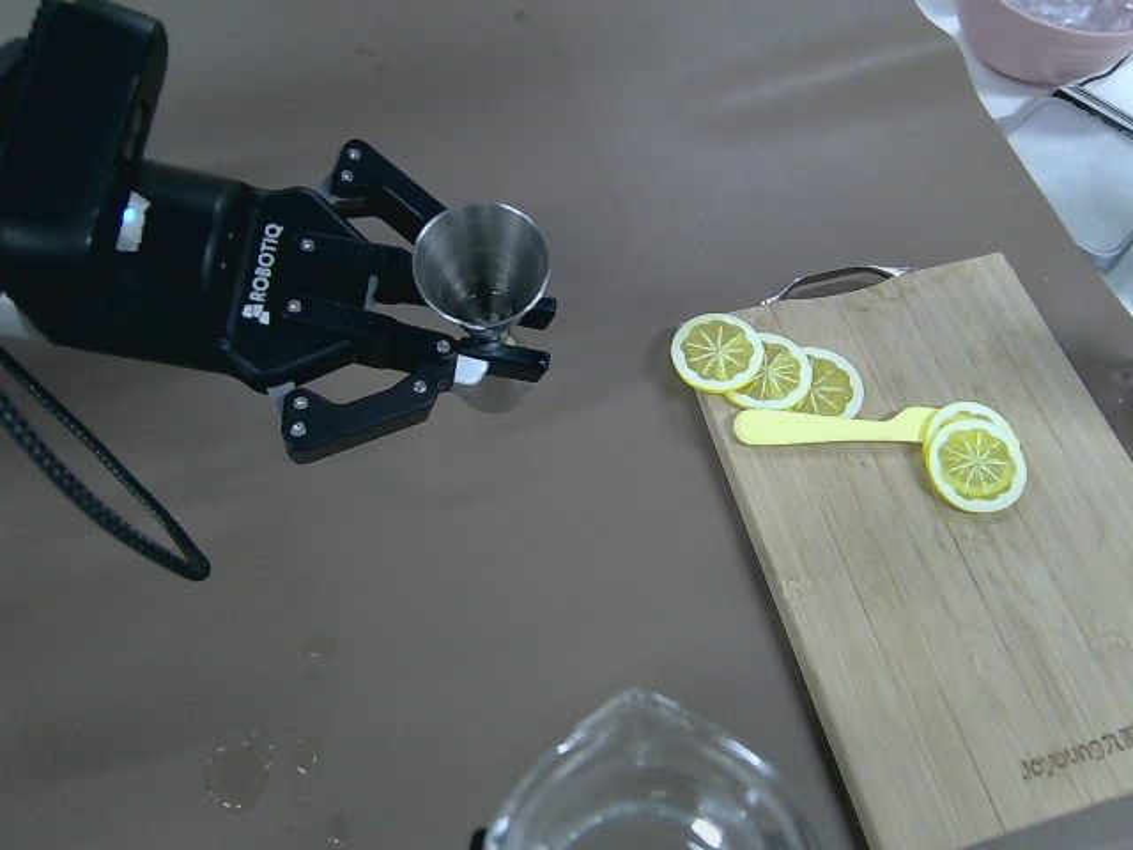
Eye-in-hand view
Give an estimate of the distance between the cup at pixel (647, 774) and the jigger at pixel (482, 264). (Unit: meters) 0.279 meters
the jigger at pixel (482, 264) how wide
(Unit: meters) 0.047 meters
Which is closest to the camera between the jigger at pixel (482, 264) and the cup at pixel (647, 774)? the jigger
